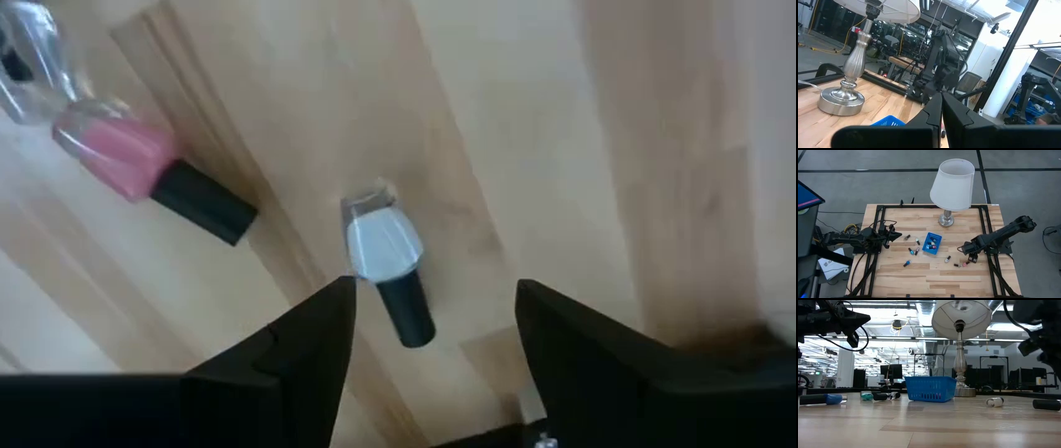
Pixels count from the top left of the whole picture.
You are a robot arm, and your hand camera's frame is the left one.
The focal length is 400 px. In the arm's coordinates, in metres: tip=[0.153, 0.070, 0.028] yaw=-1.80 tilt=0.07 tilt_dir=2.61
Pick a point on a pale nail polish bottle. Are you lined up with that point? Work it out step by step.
Pale nail polish bottle: pixel (388, 264)
Where the gripper would land: (428, 228)
Gap right in the image ≈ -0.014 m
Gap up in the image ≈ -0.004 m
Image right, in the arm's axes = (cos(yaw), sin(yaw)) = (cos(-1.80), sin(-1.80)) = (-0.227, -0.974)
Image up, in the arm's axes = (-sin(yaw), cos(yaw)) = (0.974, -0.227)
Move = gap right · image right + gap up · image up = -0.014 · (-0.227, -0.974) + (-0.004) · (0.974, -0.227) = (-0.001, 0.015) m
Target = tip + move = (0.153, 0.070) + (-0.001, 0.015) = (0.152, 0.085) m
Distance to move = √((-0.001)² + 0.015²) = 0.015 m
Lined up (within 0.02 m)? 0.015 < 0.02, so yes
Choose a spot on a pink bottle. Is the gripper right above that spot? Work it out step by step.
Pink bottle: pixel (137, 168)
Where the gripper would land: (428, 228)
Gap right in the image ≈ -0.092 m
Gap up in the image ≈ 0.027 m
Image right, in the arm's axes = (cos(yaw), sin(yaw)) = (cos(-1.80), sin(-1.80)) = (-0.227, -0.974)
Image up, in the arm's axes = (-sin(yaw), cos(yaw)) = (0.974, -0.227)
Move = gap right · image right + gap up · image up = -0.092 · (-0.227, -0.974) + 0.027 · (0.974, -0.227) = (0.047, 0.083) m
Target = tip + move = (0.153, 0.070) + (0.047, 0.083) = (0.200, 0.153) m
Distance to move = √(0.047² + 0.083²) = 0.095 m
Lined up (within 0.02 m)? 0.095 ≥ 0.02, so no
